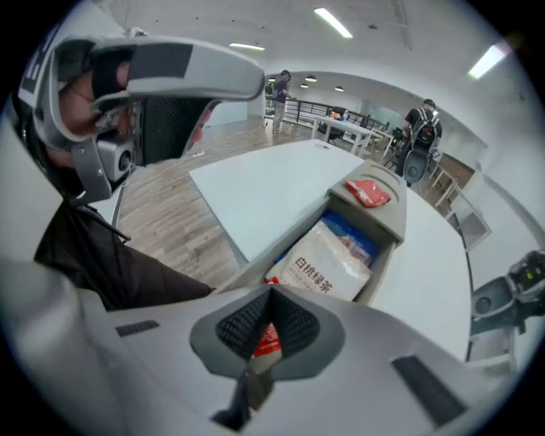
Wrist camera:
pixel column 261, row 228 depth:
0.192 meters
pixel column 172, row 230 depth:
1.050 meters
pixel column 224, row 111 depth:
3.852 meters
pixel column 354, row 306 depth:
0.068 meters
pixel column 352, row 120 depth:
3.361 meters
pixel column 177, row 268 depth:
0.842 meters
